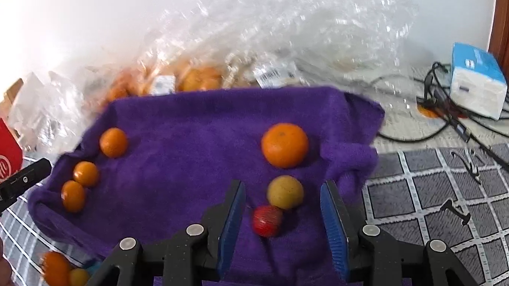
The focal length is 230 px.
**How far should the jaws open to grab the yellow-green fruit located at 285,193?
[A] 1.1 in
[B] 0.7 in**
A

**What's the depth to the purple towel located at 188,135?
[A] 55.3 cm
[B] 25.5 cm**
B

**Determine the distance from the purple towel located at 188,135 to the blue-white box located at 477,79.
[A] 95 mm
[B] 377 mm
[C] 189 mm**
B

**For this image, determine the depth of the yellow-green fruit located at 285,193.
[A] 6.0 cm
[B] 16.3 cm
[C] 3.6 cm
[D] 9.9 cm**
B

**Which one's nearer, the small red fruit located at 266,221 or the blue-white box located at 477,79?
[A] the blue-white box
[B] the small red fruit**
B

